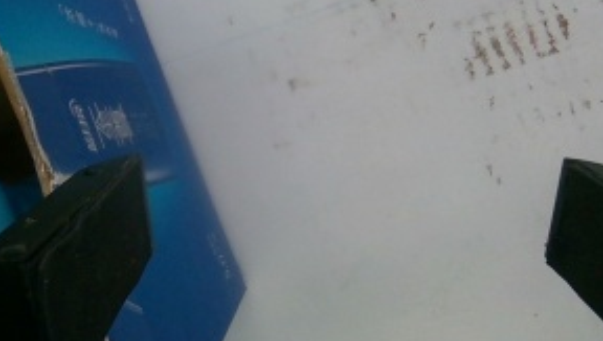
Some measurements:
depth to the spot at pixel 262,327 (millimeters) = 326
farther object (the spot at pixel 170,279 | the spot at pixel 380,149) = spot at pixel 380,149
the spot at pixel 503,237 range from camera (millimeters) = 313
